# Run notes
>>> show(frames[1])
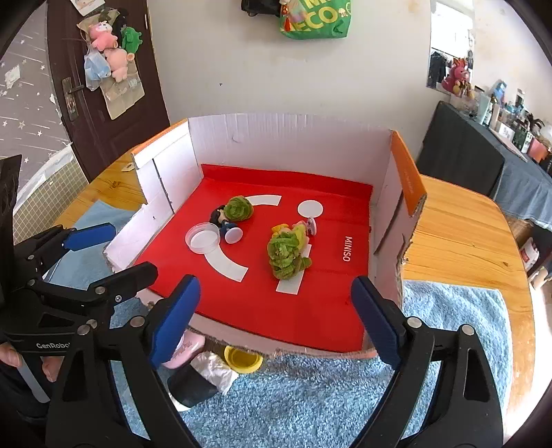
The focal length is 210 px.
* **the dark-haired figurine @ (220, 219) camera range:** 0.244 m
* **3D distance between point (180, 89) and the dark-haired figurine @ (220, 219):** 1.479 m
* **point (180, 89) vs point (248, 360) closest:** Point (248, 360)
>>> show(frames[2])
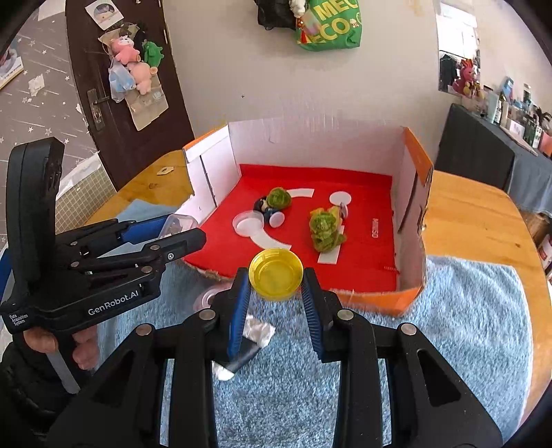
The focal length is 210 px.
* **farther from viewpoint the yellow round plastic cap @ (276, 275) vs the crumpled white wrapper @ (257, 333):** The crumpled white wrapper
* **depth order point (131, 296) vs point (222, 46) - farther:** Point (222, 46)
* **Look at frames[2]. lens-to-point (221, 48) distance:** 1.022 m
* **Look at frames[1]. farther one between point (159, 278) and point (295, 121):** Point (295, 121)
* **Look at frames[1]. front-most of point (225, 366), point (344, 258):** Point (225, 366)
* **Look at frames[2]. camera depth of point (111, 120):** 0.875 m
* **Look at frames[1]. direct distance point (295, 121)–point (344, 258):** 0.167 m
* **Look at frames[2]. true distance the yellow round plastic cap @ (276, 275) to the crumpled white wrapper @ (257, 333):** 0.074 m
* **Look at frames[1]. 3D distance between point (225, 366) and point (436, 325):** 0.194 m
